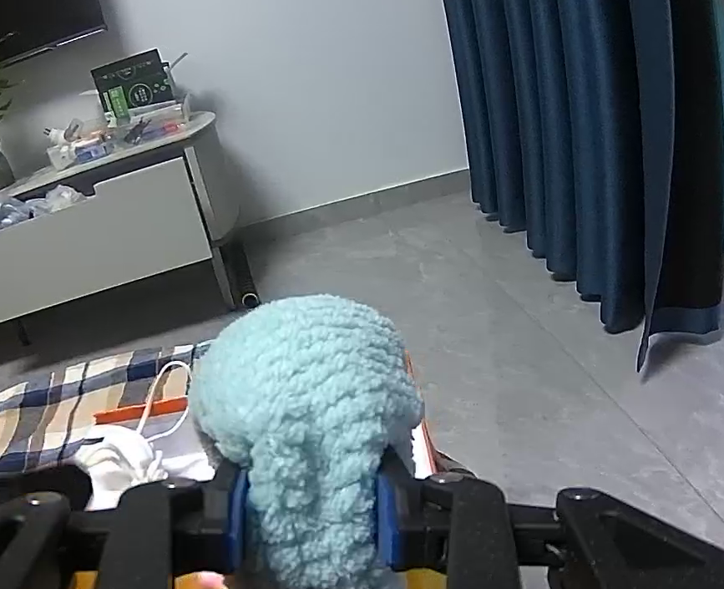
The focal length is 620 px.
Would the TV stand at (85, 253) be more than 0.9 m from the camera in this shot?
yes

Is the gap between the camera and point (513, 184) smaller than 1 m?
no

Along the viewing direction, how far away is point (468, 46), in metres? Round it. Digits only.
1.4

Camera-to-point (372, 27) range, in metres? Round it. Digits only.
1.6

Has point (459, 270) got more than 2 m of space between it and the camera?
no

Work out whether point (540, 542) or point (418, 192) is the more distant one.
point (418, 192)

